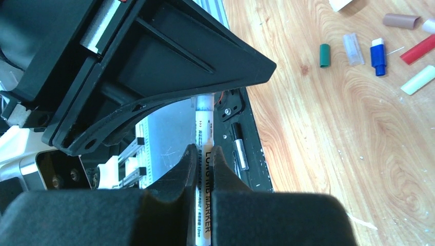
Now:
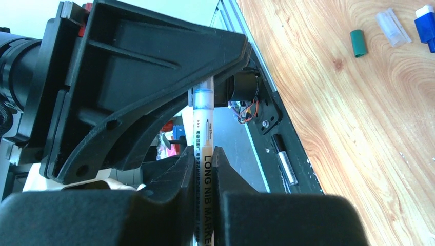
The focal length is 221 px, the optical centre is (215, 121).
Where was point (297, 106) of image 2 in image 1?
[261, 100]
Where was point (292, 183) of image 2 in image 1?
[243, 168]
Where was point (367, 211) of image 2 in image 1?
hidden
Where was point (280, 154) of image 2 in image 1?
[237, 141]
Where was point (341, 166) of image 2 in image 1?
[290, 157]
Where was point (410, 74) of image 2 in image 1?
[357, 89]
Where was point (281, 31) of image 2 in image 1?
[259, 28]
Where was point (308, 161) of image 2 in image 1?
[261, 150]
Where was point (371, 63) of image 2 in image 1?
[331, 75]
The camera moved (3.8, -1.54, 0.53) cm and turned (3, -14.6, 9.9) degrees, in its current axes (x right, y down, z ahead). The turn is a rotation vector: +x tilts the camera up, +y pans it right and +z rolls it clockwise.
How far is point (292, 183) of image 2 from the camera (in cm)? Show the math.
In image 1: (243, 168)
Lens distortion: small
Without the rotation = (243, 168) rotated by (-3, 14.6, -9.9) degrees = (314, 173)
Disparity in x = 314 - 292 = 22 px
Pixels from centre = 314 - 215 = 99 px
Depth = (focal length · move right - pixels from centre · move ahead) / disparity = (221 · 3.8 - 99 · 0.53) / 22 = (839.8 - 52.47) / 22 = 787.33 / 22 = 35.8 cm
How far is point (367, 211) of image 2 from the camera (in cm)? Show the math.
In image 1: hidden, so can't triangulate
Depth by eye ≈ 25.6 cm
